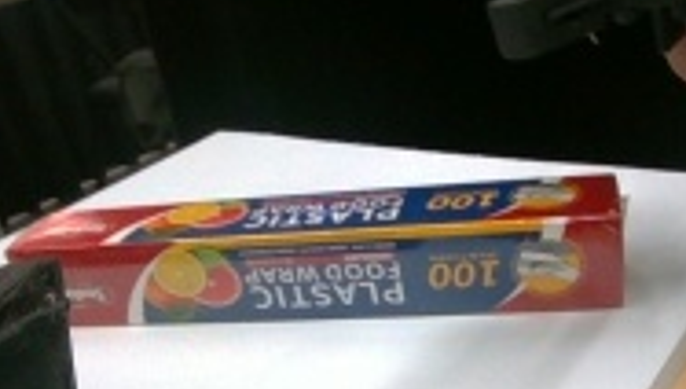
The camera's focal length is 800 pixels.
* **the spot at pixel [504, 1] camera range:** 29.7 centimetres
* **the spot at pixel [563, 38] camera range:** 29.7 centimetres
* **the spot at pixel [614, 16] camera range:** 29.5 centimetres
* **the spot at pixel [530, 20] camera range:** 29.4 centimetres
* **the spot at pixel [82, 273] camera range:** 45.6 centimetres
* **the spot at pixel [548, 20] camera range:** 29.3 centimetres
